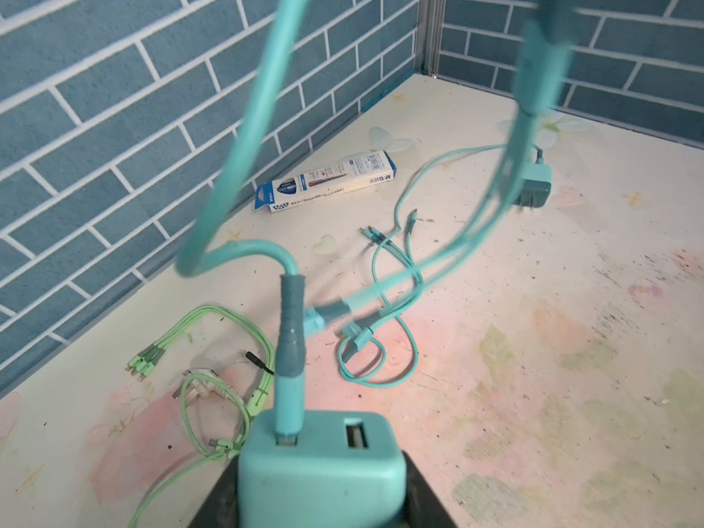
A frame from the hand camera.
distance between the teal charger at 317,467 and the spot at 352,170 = 42.5 centimetres
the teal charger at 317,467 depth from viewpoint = 6.8 centimetres
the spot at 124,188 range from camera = 35.4 centimetres
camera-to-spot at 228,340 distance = 33.8 centimetres
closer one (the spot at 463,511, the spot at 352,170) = the spot at 463,511
